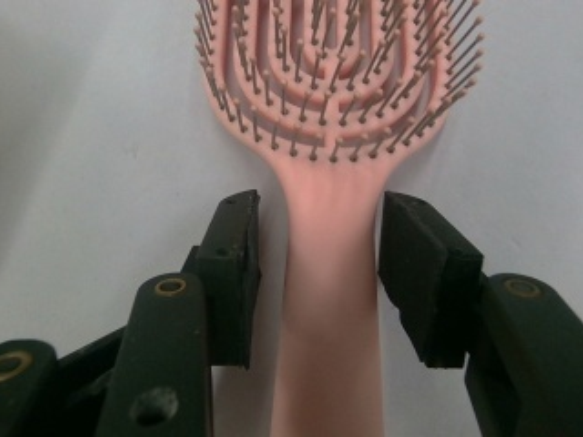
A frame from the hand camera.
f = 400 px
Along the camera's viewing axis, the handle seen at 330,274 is 8.8 centimetres out.
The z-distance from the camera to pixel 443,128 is 12.0 centimetres.
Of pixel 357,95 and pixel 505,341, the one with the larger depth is pixel 357,95.
